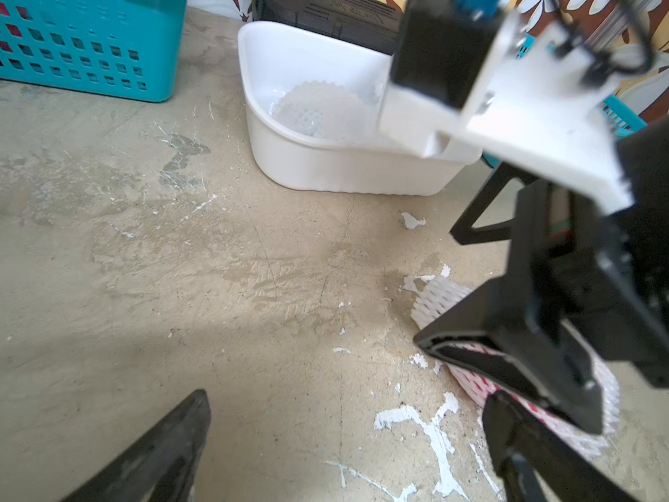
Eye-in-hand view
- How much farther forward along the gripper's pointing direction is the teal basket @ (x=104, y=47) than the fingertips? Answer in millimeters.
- Roughly 179mm
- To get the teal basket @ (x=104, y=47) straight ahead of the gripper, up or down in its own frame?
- Up
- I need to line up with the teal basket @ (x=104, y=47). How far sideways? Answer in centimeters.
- 17.6cm to the left
